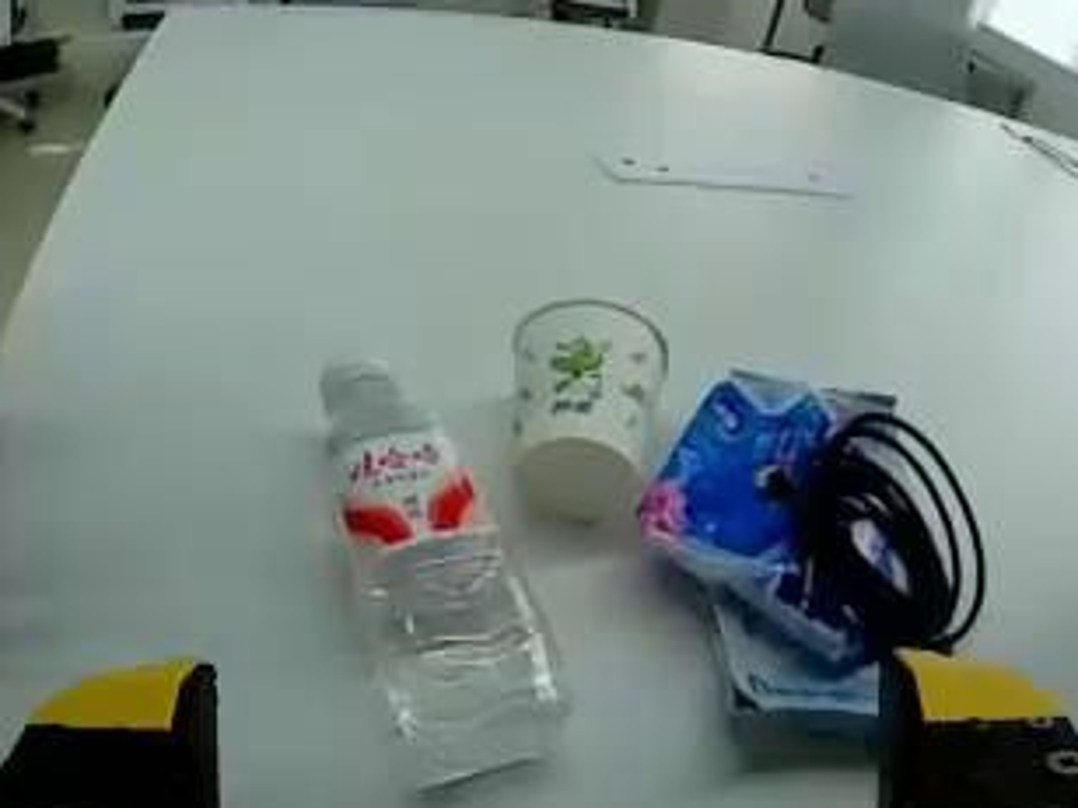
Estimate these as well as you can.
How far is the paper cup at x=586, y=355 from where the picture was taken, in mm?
Roughly 311 millimeters.
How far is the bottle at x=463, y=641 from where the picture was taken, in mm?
Roughly 221 millimeters.
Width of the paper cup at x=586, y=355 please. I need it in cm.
Around 5.6 centimeters, I'd say.
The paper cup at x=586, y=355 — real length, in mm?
close to 95 millimeters
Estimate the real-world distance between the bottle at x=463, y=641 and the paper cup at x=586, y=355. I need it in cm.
That's roughly 13.5 centimeters.
